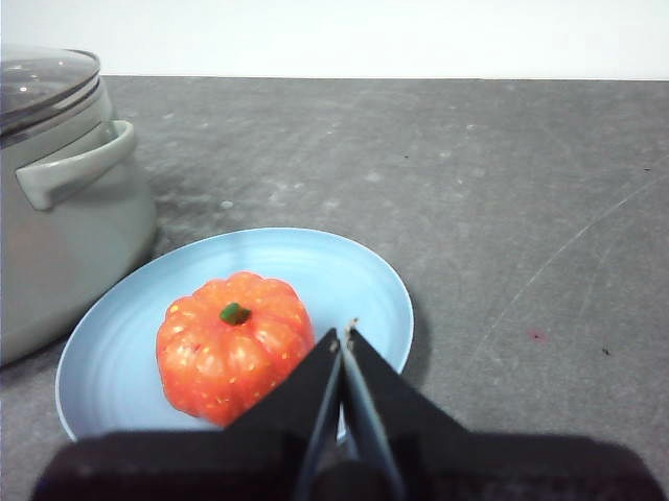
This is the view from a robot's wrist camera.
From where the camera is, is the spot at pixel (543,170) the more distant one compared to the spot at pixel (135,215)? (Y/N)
Y
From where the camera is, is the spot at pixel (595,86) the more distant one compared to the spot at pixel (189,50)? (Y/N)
N
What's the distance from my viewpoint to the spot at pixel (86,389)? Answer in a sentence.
The depth of the spot at pixel (86,389) is 0.255m.
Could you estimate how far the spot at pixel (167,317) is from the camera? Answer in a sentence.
The spot at pixel (167,317) appears at a camera distance of 0.239m.
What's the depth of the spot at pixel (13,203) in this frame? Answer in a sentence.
Seen from the camera, the spot at pixel (13,203) lies at a depth of 0.245m.
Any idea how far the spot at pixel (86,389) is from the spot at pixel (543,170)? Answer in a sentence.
The 3D distance between the spot at pixel (86,389) and the spot at pixel (543,170) comes to 0.410m.
